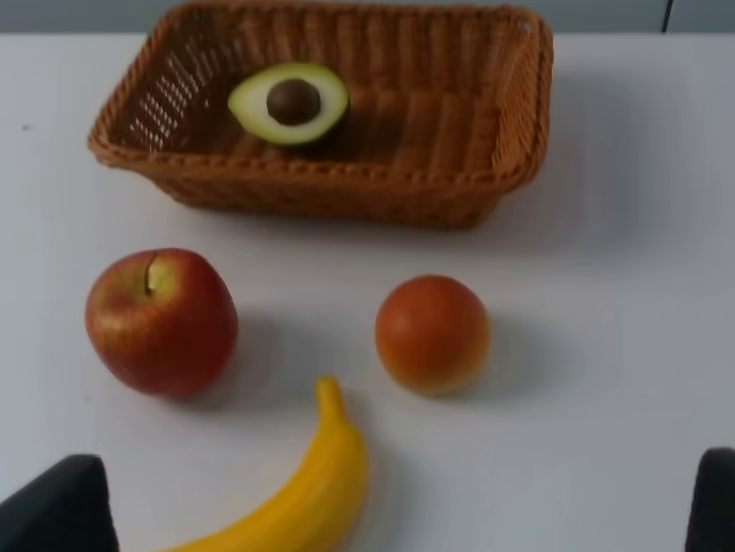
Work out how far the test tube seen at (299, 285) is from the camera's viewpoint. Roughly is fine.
I'd need a view that shows the test tube, and this one doesn't.
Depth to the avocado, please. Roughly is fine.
21 inches.
